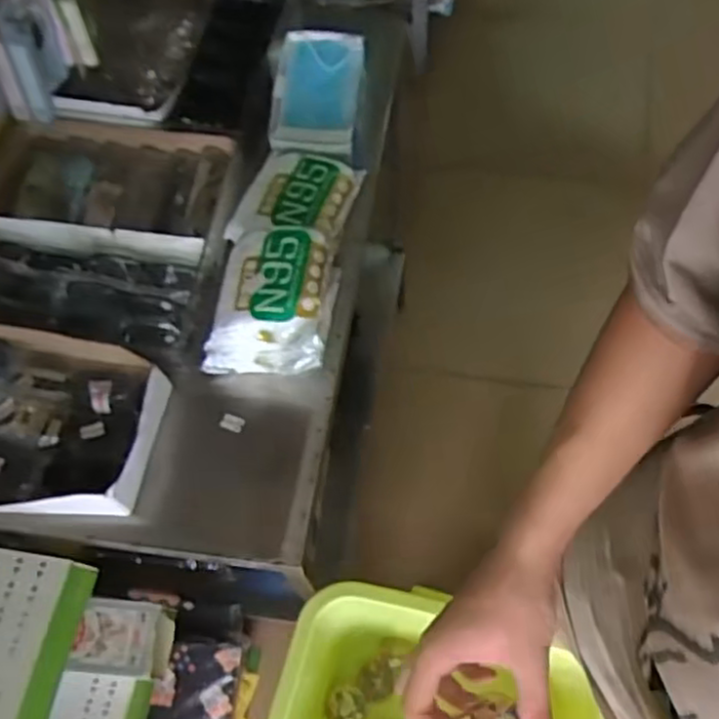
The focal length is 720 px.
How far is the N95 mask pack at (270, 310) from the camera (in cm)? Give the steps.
Opposite edges: (274, 227), (274, 374)
Actual size: about 15.9 cm
Size in pixels = 374 - 227 = 147 px
Depth = focal length * actual size / size in pixels = 720 * 15.9 / 147 = 77.9 cm
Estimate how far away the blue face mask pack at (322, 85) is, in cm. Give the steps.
Opposite edges: (325, 31), (312, 151)
Actual size: about 15.4 cm
Size in pixels = sqrt((325 - 312)^2 + (151 - 31)^2) = 121 px
Depth = focal length * actual size / size in pixels = 720 * 15.4 / 121 = 91.6 cm
